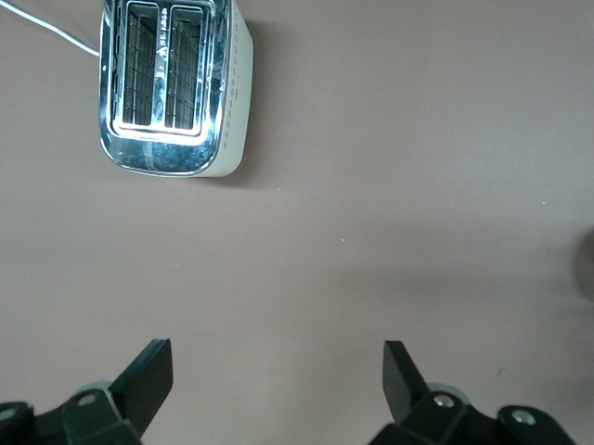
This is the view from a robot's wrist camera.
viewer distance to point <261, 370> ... 26.0 inches
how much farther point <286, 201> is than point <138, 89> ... 6.4 inches
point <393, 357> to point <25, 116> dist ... 29.1 inches
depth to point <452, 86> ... 23.0 inches
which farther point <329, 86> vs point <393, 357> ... Point <329, 86>
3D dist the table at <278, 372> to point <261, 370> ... 1.3 inches
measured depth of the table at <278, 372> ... 26.0 inches
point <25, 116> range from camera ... 24.2 inches
